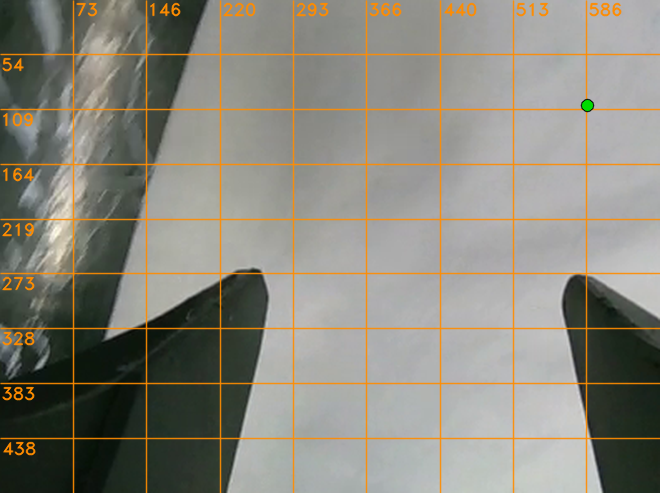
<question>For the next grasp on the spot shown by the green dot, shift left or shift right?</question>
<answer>right</answer>
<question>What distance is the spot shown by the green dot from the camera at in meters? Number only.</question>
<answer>0.214</answer>
